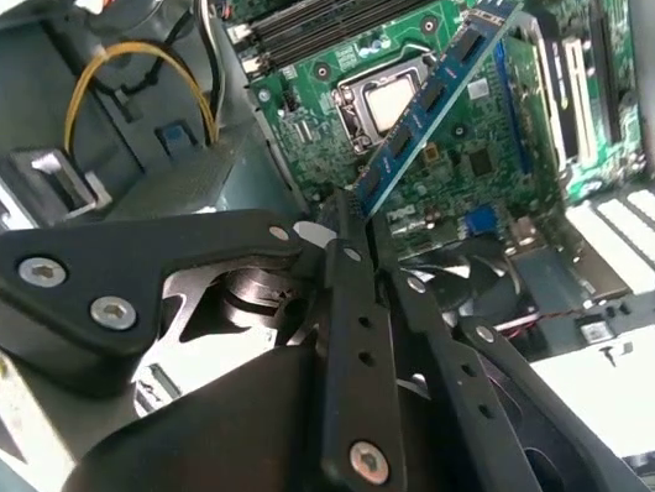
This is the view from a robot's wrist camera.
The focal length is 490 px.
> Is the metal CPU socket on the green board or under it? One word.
On
> How much farther from the viewer is the green motherboard @ (x=504, y=147) than the ram @ (x=443, y=93), in m? Leave out the unit.
0.204
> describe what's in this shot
A black robotic gripper holds a blue memory stick over a green motherboard inside an open computer case.
> the point at (x=232, y=104) or the point at (x=174, y=296) nearer to camera
point at (x=174, y=296)
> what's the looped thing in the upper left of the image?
yellow and black cables
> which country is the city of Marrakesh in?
Morocco
